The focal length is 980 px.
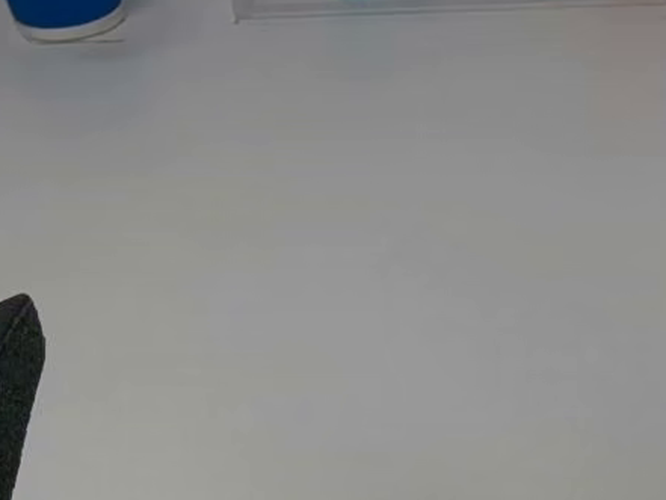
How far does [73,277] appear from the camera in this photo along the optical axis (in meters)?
0.353

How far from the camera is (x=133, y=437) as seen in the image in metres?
0.287

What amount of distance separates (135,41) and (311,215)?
0.192 m

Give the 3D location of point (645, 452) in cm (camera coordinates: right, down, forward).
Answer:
(8.8, 5.7, 26.8)

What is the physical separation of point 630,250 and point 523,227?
40mm

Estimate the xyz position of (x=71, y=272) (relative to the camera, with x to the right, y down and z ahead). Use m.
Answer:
(-0.094, 0.009, 0.356)

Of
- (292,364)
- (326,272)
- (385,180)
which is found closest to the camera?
(292,364)

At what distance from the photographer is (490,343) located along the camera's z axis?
12.18 inches

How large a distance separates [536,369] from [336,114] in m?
0.181

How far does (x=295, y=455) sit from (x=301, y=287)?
7.7cm

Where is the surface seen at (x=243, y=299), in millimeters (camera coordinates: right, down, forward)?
(-30, 18, 336)

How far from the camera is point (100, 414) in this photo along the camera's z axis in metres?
0.295

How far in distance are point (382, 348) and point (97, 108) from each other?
0.215 m

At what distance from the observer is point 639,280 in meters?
0.330

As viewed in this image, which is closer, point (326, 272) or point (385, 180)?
point (326, 272)

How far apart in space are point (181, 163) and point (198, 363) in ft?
0.411

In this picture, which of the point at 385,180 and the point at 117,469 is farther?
the point at 385,180

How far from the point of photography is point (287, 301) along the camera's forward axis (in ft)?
1.096

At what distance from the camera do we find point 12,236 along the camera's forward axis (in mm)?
377

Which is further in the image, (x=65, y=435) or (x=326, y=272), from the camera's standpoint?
(x=326, y=272)

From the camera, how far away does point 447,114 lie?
0.431m

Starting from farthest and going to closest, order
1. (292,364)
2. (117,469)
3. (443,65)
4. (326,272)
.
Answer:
(443,65)
(326,272)
(292,364)
(117,469)

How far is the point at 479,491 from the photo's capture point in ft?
0.853
